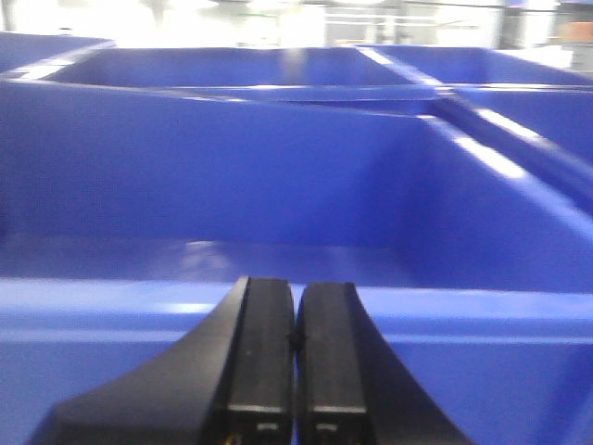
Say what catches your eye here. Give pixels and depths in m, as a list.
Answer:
- blue bin (279, 213): 0.496 m

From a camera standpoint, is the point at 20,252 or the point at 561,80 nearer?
the point at 20,252

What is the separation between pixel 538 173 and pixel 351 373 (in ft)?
1.092

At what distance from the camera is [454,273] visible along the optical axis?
38.1 cm

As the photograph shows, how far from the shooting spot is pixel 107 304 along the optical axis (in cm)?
16.4

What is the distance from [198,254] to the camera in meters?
0.491

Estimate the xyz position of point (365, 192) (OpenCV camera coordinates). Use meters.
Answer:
(0.092, -0.011, 0.528)

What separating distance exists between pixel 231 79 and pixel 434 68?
0.420 metres

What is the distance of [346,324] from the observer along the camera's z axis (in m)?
0.097

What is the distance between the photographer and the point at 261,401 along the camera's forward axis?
7.7cm

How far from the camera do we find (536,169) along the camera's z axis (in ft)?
1.165

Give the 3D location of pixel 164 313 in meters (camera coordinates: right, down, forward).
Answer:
(-0.044, 0.041, 0.167)

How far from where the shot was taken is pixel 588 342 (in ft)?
0.585

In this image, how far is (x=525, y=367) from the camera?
0.544ft

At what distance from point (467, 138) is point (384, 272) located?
0.160 meters

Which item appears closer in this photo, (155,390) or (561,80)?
(155,390)

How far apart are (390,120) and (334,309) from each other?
1.287 ft

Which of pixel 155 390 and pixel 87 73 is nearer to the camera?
pixel 155 390
